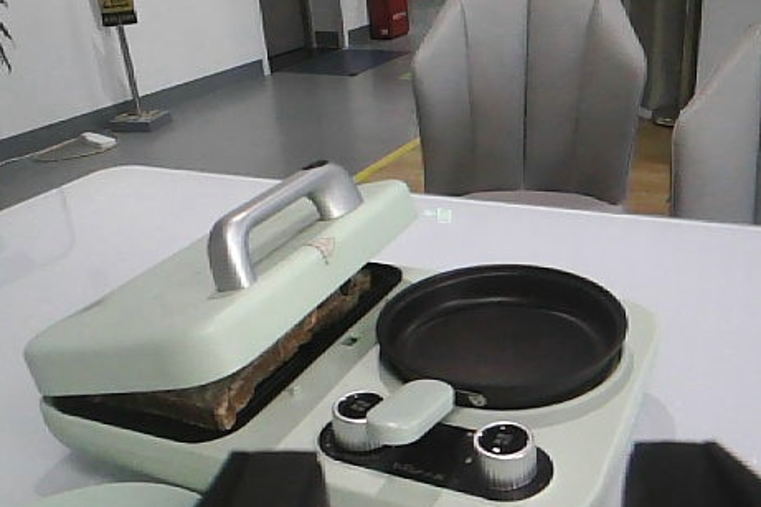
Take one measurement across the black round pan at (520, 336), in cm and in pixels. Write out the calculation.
Physical size ≈ 15.7 cm
Edges: (378, 336), (624, 336)
Size in the image = 624 - 378 = 246 px
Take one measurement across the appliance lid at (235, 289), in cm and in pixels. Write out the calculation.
Physical size ≈ 25.8 cm
Edges: (71, 394), (403, 184)
Size in the image = sqrt((403 - 71)^2 + (394 - 184)^2) = 393 px
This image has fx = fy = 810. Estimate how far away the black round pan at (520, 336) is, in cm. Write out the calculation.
Distance = focal length * physical size / size in the image = 810 * 15.7 / 246 = 51.7 cm
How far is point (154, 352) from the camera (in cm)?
43.5
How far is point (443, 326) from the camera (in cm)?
57.1
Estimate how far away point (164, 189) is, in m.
1.05
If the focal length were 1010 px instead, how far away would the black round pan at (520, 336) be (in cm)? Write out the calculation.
Distance = focal length * physical size / size in the image = 1010 * 15.7 / 246 = 64.5 cm
